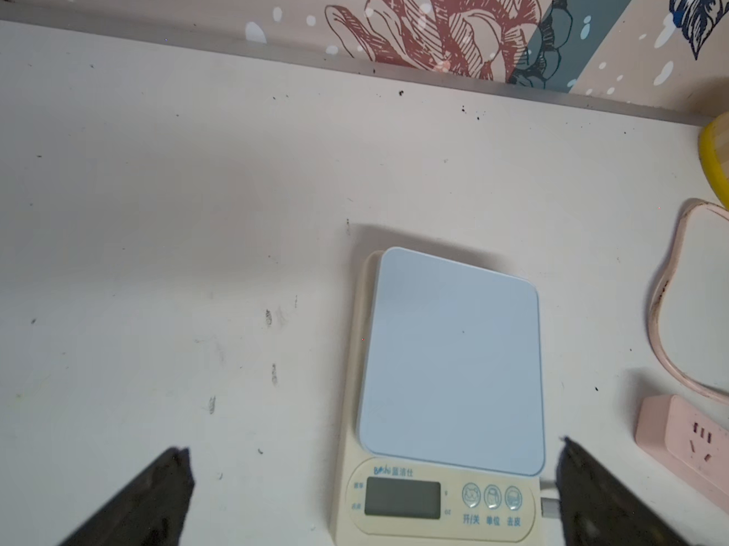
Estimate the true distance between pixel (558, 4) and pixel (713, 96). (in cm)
30.0
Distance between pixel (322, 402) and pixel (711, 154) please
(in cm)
51.0
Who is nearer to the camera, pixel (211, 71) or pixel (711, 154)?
pixel (211, 71)
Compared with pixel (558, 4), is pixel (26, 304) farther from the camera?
No
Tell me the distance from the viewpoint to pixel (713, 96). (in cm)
48.1
